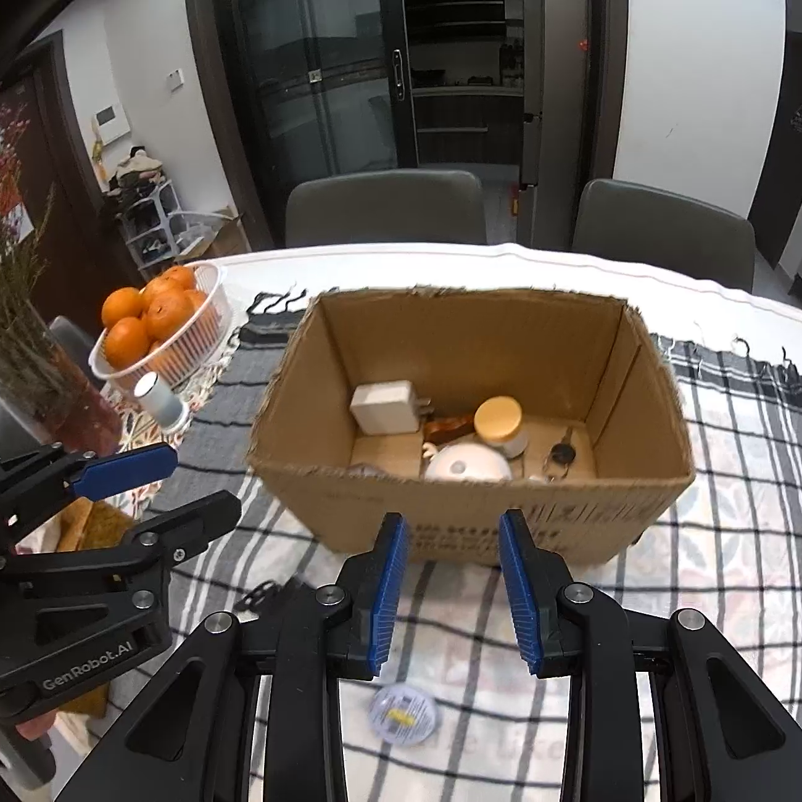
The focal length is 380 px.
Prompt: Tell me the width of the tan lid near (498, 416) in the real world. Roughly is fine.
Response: About 4 cm, judging by the image.

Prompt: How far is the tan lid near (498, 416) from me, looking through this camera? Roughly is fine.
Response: The camera is 31 cm from the tan lid near (498, 416).

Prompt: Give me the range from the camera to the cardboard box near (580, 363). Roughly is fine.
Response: Somewhere near 29 cm.

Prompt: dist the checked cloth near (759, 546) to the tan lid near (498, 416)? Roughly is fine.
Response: Roughly 29 cm.

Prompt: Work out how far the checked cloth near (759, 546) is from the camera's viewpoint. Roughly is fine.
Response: 27 cm or so.

